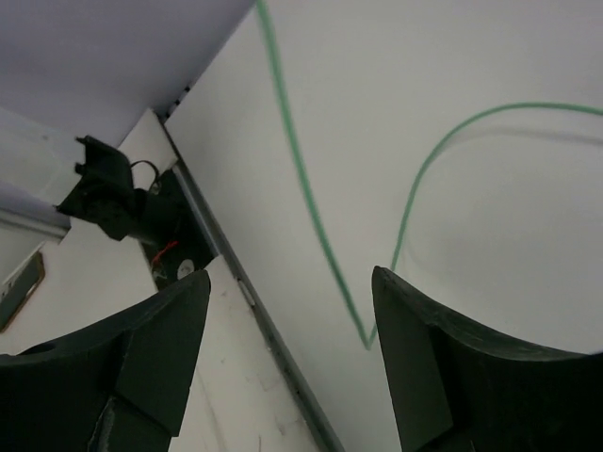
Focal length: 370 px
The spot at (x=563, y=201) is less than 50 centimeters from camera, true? yes
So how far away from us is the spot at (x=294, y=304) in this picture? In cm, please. 34.3 centimeters
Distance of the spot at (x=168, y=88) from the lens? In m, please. 0.661 meters
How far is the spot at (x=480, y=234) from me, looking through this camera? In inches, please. 10.4 inches
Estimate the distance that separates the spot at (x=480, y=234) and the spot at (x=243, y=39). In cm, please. 45.6 centimeters
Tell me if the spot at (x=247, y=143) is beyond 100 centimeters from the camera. no
